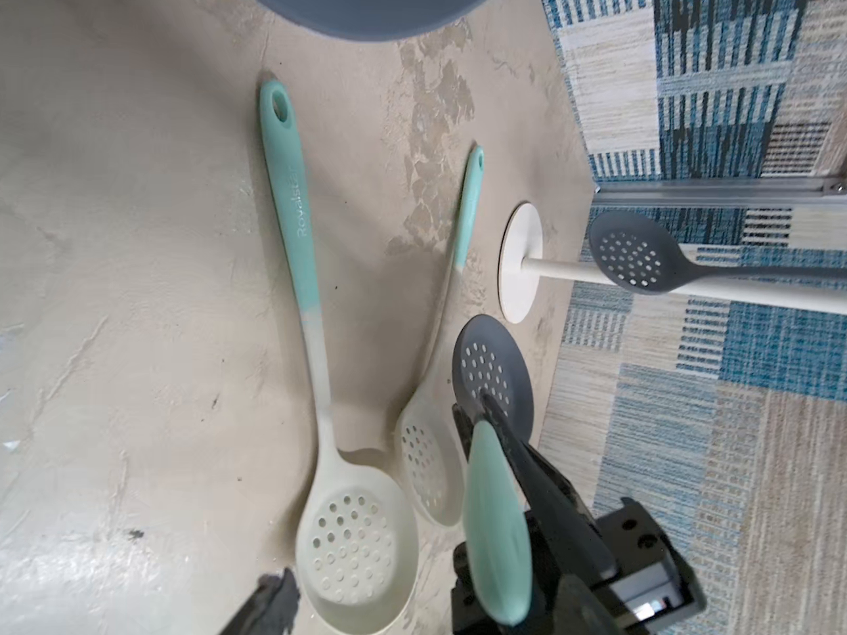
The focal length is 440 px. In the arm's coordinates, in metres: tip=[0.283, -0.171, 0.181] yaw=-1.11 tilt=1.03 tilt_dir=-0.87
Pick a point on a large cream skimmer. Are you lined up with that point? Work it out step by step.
Large cream skimmer: pixel (353, 551)
Going straight down, the gripper lands at: (76, 421)
Gap right in the image ≈ 0.133 m
Gap up in the image ≈ -0.137 m
Image right, in the arm's axes = (cos(yaw), sin(yaw)) = (cos(-1.11), sin(-1.11)) = (0.445, -0.896)
Image up, in the arm's axes = (-sin(yaw), cos(yaw)) = (0.896, 0.445)
Move = gap right * image right + gap up * image up = 0.133 * (0.445, -0.896) + (-0.137) * (0.896, 0.445) = (-0.064, -0.180) m
Goal = tip + move = (0.283, -0.171) + (-0.064, -0.180) = (0.219, -0.351) m
Length of the move = sqrt((-0.064)^2 + (-0.180)^2) = 0.191 m
Lined up (within 0.02 m)? 0.191 >= 0.02, so no
